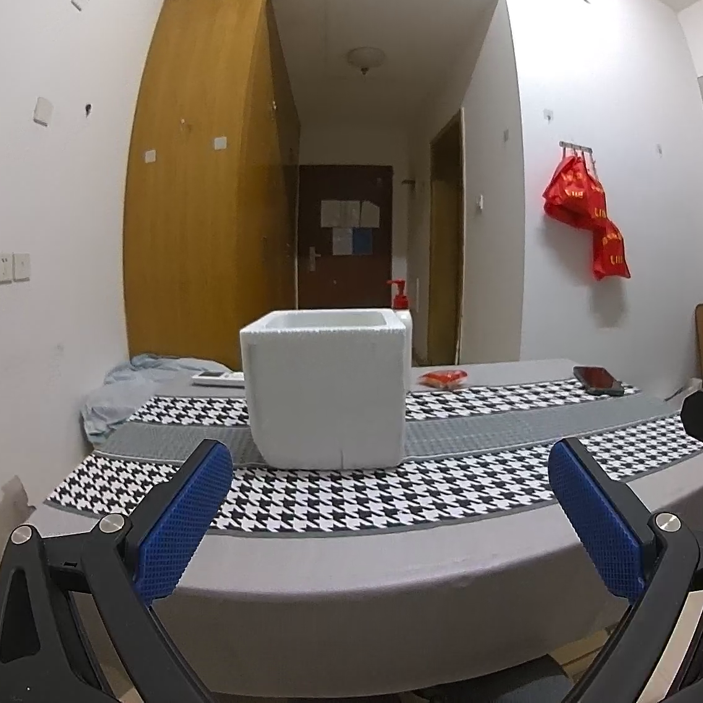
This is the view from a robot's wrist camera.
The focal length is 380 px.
Q: A gripper sweeps horizontally across the image from the right edge to the left edge. Which does it pass first, the small red packet at pixel column 446, row 380 or the black phone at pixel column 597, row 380?
A: The black phone.
Q: If the small red packet at pixel column 446, row 380 were exchanged with the black phone, would the small red packet at pixel column 446, row 380 have to travel rightward in the camera's view?
A: Yes.
